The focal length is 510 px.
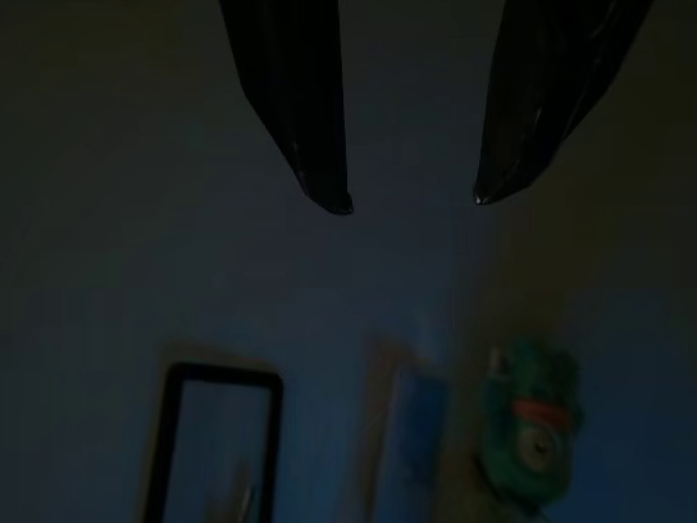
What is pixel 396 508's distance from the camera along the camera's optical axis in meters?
0.28

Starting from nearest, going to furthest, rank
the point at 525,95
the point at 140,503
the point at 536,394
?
1. the point at 525,95
2. the point at 140,503
3. the point at 536,394

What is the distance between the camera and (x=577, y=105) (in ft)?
0.24

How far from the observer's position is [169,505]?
23.7 cm

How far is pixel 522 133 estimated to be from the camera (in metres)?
0.08

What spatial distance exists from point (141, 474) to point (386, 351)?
141mm

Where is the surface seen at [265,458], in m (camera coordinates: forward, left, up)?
(0.258, 0.041, -0.098)

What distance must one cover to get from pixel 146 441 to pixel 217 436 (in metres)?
0.03

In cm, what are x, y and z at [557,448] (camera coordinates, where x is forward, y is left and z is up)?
(29.2, -12.1, -10.8)

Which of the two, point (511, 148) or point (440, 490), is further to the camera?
point (440, 490)

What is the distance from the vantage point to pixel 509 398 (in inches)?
11.82

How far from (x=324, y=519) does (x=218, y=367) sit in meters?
0.10

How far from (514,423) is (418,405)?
0.185ft

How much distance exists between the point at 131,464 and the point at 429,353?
17.1cm

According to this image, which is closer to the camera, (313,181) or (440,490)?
(313,181)

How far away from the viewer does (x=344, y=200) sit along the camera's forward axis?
0.341ft

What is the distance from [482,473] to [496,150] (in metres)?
0.26

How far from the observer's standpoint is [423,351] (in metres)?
0.31

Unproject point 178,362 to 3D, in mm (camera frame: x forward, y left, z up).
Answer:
(257, 84, -50)

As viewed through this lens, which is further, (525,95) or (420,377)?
(420,377)

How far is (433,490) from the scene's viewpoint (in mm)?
287

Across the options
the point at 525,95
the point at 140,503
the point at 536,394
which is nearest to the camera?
the point at 525,95

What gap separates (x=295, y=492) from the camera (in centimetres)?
25.8
